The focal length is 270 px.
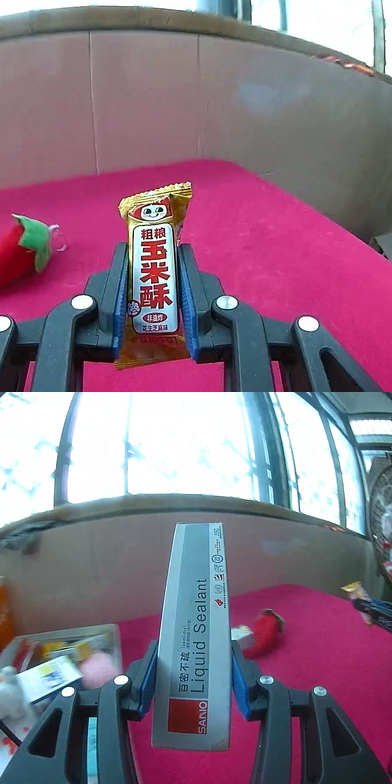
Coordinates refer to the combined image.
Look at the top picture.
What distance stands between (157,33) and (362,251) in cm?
45.1

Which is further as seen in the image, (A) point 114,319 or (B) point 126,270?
(B) point 126,270

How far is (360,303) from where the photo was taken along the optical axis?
0.674ft

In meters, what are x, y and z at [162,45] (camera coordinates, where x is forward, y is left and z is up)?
(0.416, 0.050, 0.259)

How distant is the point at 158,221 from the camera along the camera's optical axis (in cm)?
11.4

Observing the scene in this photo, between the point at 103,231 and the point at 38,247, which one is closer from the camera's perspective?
the point at 38,247

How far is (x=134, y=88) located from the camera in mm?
426

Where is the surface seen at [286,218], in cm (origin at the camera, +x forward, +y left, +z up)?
(34.0, -11.8, -2.9)

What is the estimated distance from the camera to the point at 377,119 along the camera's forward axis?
2.743ft

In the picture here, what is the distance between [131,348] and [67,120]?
402mm

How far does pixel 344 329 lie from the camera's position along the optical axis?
0.182 metres

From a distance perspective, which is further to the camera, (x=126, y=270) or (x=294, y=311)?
(x=294, y=311)

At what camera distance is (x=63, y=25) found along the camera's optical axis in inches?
14.03

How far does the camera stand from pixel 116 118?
0.433 m

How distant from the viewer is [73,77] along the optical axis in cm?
37.1

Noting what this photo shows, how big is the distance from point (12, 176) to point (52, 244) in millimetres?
209

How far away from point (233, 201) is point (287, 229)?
0.092 m

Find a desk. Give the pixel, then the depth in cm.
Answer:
[308,296], 21.9 cm

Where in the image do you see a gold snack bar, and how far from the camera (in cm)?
(155,274), 9.9 cm

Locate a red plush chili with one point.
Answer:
(6, 261)
